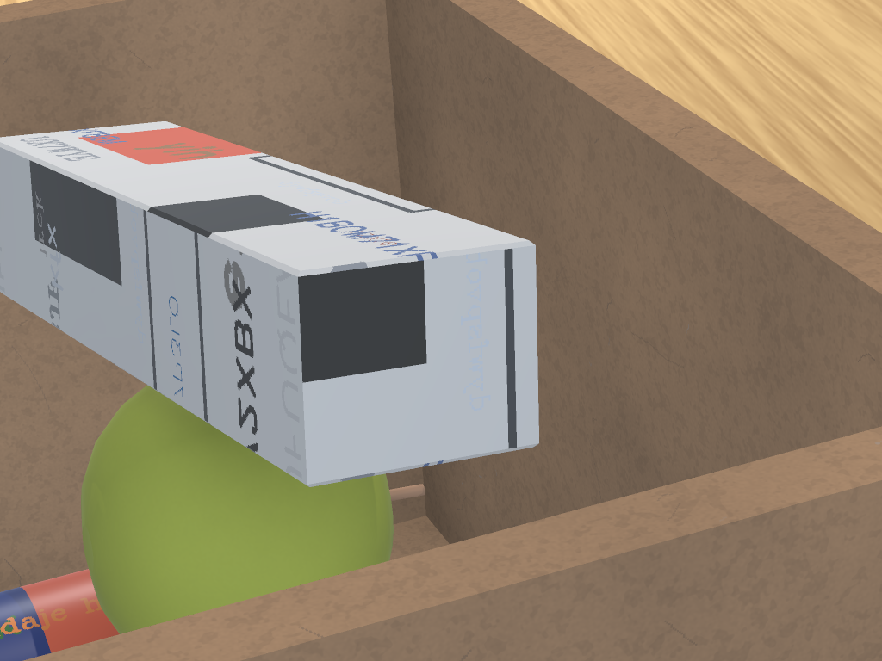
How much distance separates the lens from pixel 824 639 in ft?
1.07

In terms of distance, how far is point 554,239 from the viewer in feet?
1.66

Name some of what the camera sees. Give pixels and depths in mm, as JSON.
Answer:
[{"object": "box", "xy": [276, 298], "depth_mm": 378}]

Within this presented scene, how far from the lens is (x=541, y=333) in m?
0.53

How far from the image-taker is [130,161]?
19.13 inches

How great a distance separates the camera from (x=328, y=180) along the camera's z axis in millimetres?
455

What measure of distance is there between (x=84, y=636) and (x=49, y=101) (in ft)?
0.46

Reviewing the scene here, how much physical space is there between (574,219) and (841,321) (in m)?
0.11

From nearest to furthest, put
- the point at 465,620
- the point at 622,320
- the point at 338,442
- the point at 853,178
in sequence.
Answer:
the point at 465,620 → the point at 338,442 → the point at 622,320 → the point at 853,178

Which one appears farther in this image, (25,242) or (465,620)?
(25,242)

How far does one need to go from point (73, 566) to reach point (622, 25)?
50.9cm

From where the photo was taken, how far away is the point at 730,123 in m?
0.92

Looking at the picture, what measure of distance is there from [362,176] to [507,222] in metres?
0.07

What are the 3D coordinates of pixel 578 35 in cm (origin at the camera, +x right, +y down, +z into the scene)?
(6.3, -13.5, 102.6)

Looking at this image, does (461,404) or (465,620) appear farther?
(461,404)

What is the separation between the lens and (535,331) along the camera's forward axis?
1.287 feet

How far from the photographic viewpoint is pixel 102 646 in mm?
295

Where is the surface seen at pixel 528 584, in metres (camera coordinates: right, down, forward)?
(0.012, 0.034, 0.303)
